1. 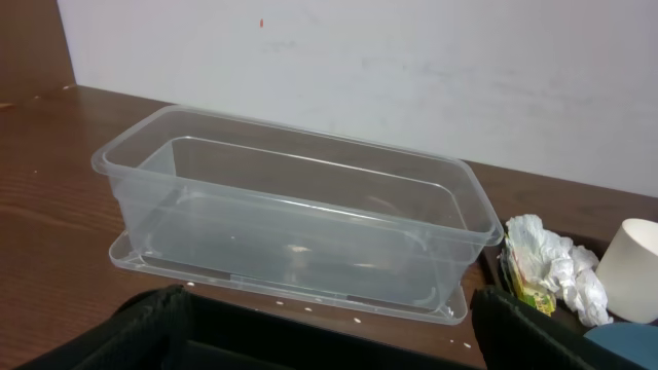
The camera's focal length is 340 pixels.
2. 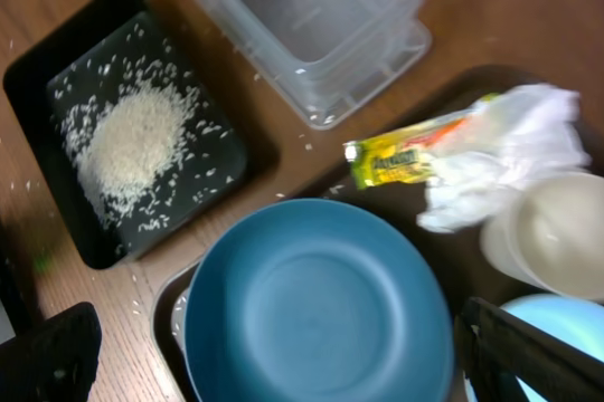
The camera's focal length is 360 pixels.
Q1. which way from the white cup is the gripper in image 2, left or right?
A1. left

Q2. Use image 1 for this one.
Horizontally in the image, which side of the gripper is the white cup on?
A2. right

